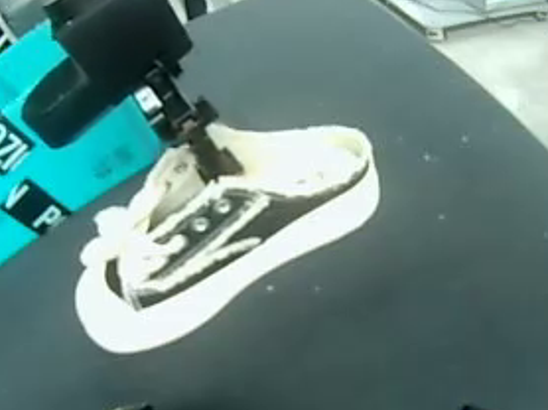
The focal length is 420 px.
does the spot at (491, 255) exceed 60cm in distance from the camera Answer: no
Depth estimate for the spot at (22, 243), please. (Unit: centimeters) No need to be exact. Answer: 45cm
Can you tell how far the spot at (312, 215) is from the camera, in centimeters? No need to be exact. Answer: 29cm
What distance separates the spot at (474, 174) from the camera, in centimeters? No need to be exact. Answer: 32cm
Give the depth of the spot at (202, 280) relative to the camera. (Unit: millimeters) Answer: 282mm
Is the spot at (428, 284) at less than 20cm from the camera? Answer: no
